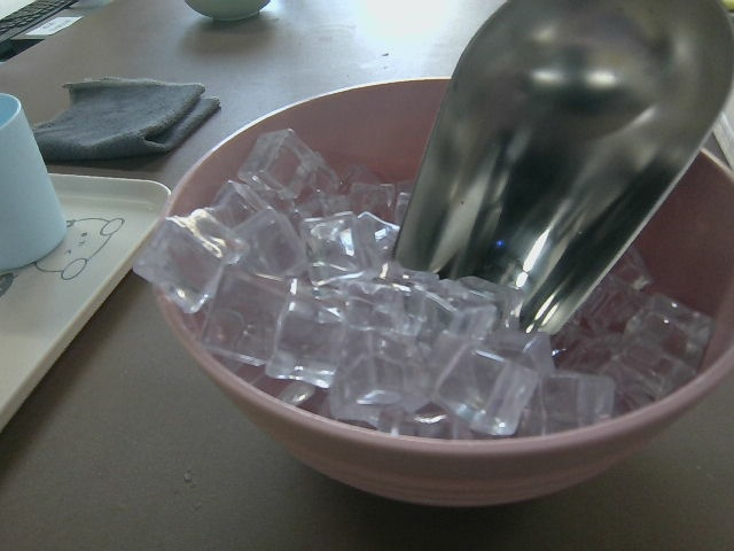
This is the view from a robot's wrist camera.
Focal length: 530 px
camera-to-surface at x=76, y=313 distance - 28.2 centimeters
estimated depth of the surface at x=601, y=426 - 11.6 centimeters
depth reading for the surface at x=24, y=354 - 27.4 centimeters
